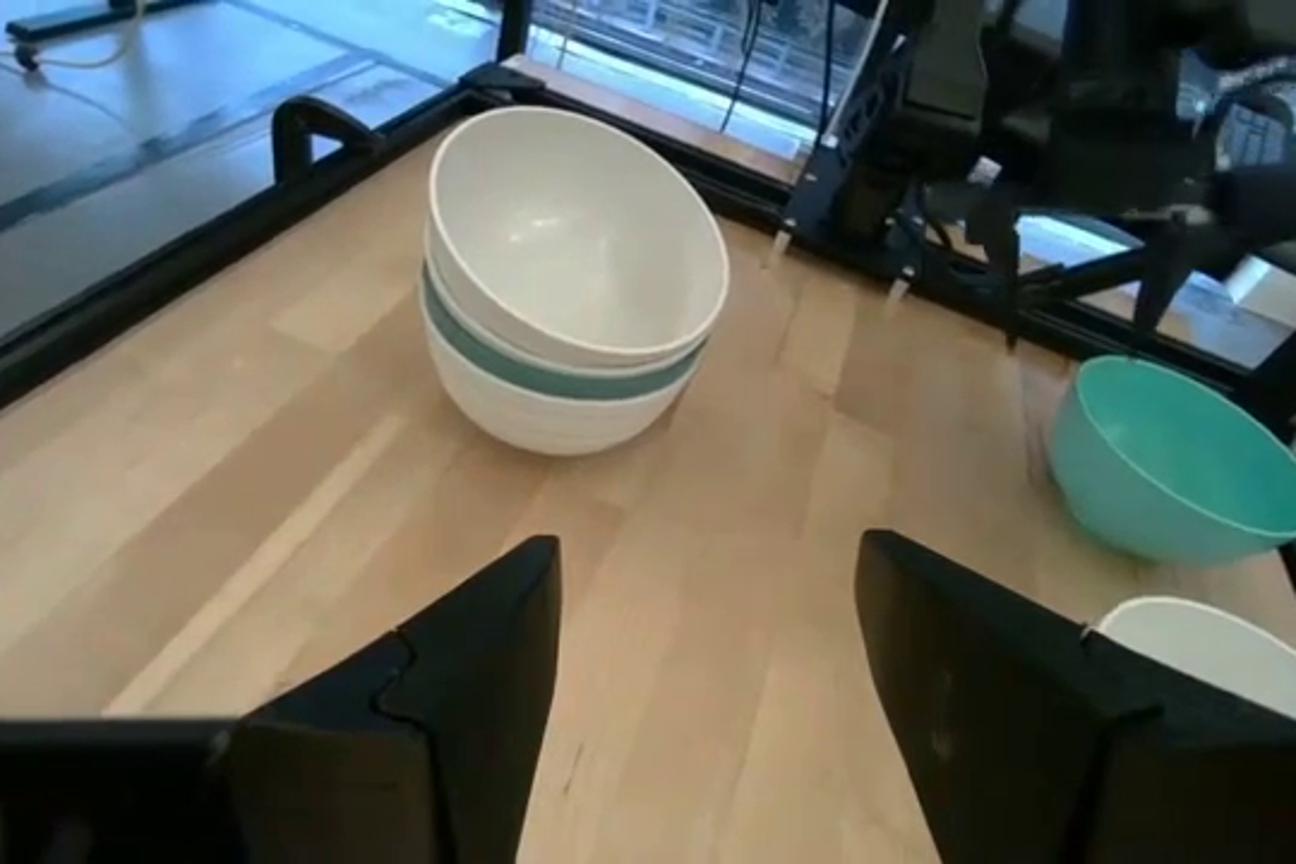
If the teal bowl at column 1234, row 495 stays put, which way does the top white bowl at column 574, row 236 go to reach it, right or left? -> right
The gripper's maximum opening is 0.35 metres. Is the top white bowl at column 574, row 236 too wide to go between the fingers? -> No.
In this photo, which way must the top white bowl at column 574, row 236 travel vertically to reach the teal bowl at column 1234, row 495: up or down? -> down
